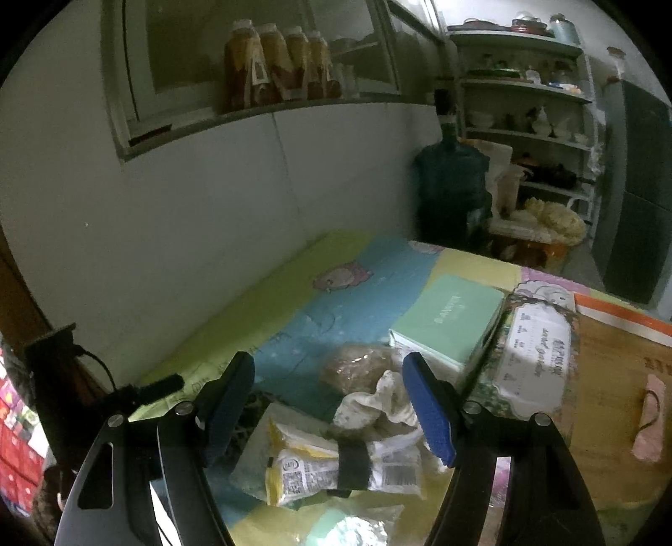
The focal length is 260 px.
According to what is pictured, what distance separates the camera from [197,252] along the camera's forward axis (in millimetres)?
329

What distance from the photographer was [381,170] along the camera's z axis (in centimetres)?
66.8

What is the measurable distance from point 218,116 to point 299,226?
253 mm

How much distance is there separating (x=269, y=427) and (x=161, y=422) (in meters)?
0.13

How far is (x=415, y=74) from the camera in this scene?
960 mm

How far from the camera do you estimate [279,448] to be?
15.1 cm

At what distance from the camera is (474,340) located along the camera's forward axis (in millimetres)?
159

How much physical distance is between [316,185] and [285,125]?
14.1cm

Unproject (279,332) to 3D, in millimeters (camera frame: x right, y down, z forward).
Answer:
(-63, 57, 311)

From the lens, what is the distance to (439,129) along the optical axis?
3.392 feet

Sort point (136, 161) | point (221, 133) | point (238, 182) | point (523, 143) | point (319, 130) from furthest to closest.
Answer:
point (523, 143), point (319, 130), point (238, 182), point (221, 133), point (136, 161)

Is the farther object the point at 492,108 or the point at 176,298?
the point at 492,108

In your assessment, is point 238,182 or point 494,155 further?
point 494,155

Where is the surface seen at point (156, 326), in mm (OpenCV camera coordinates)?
(-241, 56, 298)

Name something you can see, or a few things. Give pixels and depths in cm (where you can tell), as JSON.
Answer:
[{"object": "clear bag", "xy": [357, 366]}, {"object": "mint-green box", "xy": [450, 324], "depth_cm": 17.7}, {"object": "water bottle", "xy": [454, 189]}, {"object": "crumpled white cloth", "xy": [378, 403], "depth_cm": 17.2}, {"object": "yellow-and-white packet", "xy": [319, 466], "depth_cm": 13.4}, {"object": "cardboard sheet", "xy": [609, 378]}]

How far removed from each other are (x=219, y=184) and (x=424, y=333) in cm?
33.1

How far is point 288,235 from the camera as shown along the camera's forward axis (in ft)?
1.51

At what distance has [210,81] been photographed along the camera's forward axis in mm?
305
